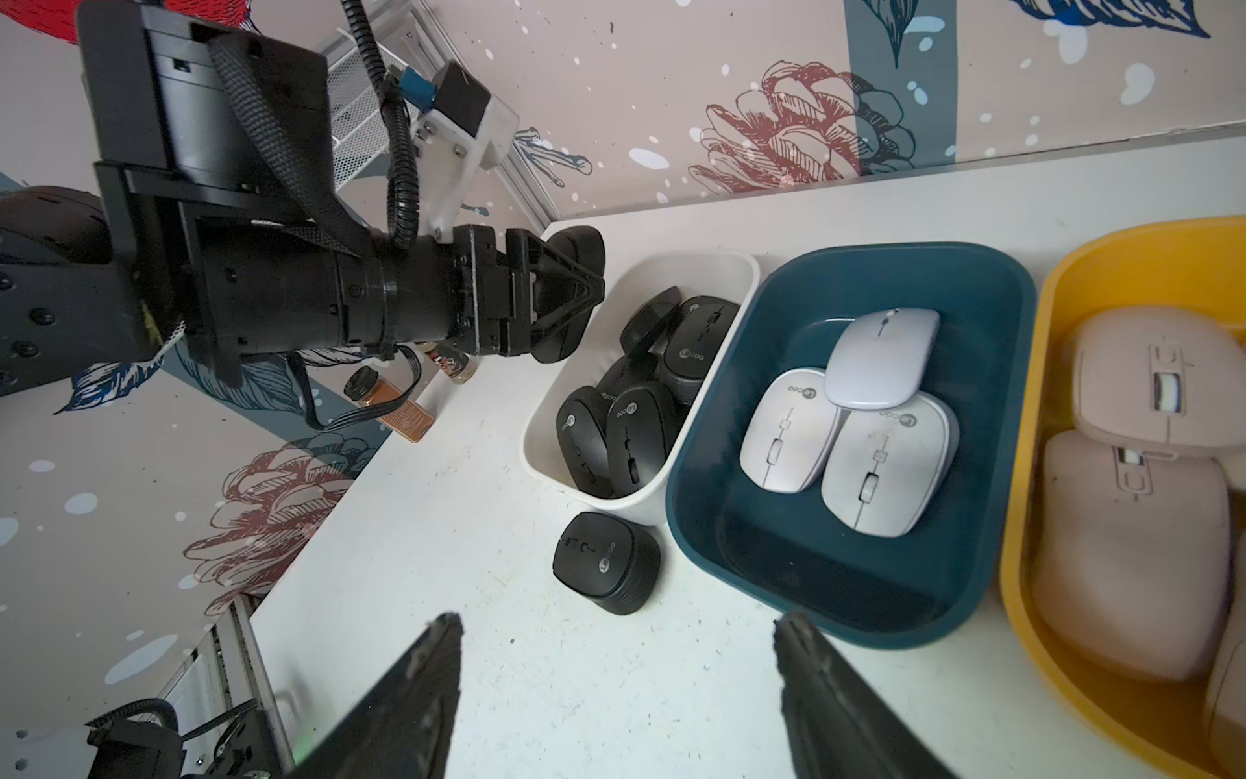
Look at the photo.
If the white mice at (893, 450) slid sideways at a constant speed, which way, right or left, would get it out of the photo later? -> left
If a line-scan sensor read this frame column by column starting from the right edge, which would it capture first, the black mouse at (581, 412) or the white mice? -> the white mice
